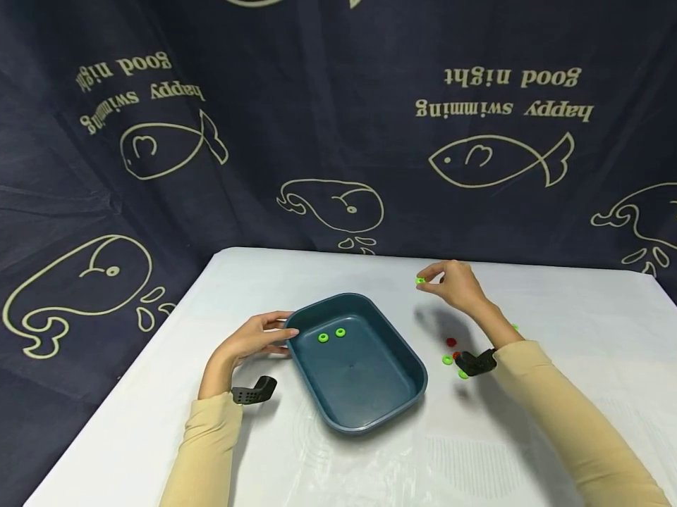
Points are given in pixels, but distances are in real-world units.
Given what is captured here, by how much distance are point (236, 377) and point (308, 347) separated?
0.406ft

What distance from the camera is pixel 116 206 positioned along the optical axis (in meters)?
0.553

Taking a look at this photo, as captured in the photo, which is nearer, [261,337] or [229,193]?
[261,337]

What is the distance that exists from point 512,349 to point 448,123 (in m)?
0.373

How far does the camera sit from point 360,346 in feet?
1.909

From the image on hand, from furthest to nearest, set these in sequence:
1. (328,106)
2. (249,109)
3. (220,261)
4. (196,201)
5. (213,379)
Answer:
(220,261), (196,201), (249,109), (328,106), (213,379)

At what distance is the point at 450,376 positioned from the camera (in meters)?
0.521

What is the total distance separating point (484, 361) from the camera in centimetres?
41.5

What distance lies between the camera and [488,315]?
42.4 cm

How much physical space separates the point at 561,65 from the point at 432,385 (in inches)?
21.32

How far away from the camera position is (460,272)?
47.8cm

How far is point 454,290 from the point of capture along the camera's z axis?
46.1 centimetres

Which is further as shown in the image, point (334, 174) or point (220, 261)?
point (220, 261)

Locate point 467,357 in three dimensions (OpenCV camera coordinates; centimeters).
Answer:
(17.7, 16.0, 43.5)

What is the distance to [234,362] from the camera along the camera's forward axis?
48.1cm

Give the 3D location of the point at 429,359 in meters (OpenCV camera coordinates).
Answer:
(0.155, 0.202, 0.548)

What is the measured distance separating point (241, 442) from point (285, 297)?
30.2 centimetres

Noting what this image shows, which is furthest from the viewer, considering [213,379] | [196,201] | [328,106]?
[196,201]

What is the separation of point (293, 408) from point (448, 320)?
318 mm

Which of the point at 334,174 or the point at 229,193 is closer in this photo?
the point at 334,174

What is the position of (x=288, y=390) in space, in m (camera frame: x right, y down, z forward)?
(-0.078, 0.242, 0.535)

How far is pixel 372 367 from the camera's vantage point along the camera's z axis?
55.0cm

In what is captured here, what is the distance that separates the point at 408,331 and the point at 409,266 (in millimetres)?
194
